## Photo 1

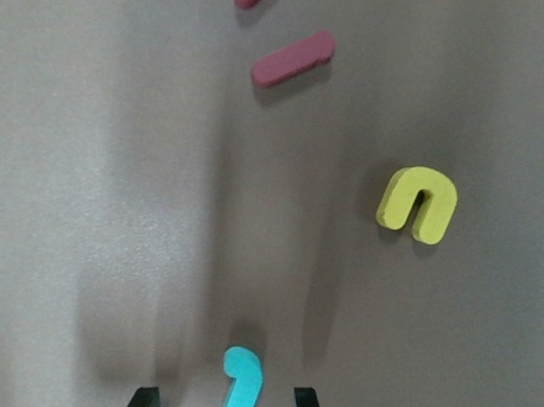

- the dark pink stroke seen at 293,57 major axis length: 3.0 cm
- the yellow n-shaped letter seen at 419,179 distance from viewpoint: 15.7 cm
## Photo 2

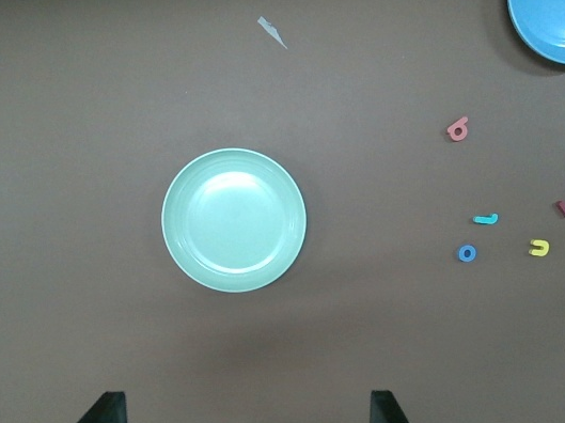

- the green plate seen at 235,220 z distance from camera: 58.7 cm
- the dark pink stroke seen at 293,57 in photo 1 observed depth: 15.1 cm
